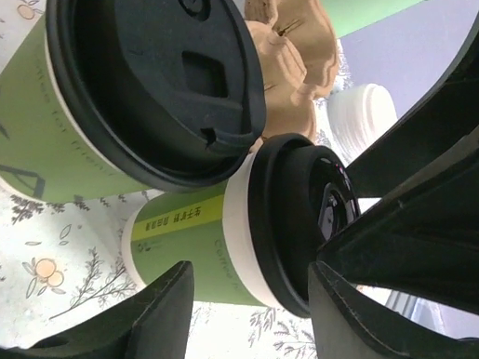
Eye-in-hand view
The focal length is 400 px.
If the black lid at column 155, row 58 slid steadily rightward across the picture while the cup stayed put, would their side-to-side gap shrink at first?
Yes
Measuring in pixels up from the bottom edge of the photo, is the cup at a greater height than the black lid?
No
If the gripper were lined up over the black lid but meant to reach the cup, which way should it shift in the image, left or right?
Right
